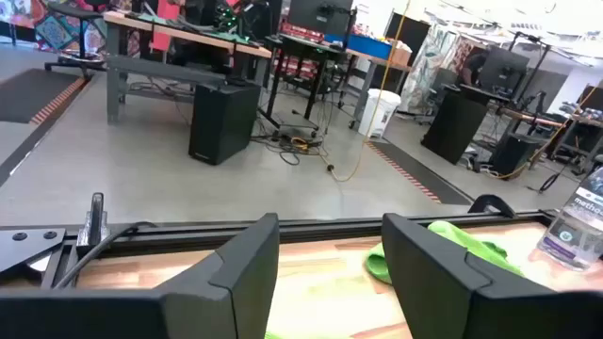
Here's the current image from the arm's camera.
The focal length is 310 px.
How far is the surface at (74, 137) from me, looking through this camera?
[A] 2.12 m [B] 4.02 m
[A]
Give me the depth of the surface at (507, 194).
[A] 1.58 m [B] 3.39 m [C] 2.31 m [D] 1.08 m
[B]
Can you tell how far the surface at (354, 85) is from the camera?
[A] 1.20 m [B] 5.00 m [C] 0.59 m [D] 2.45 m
[B]
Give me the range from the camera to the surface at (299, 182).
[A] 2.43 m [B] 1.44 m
[A]
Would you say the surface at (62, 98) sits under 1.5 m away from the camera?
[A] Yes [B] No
[B]
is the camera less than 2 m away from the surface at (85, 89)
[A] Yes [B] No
[B]
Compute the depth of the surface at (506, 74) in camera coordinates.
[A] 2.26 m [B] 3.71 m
[B]
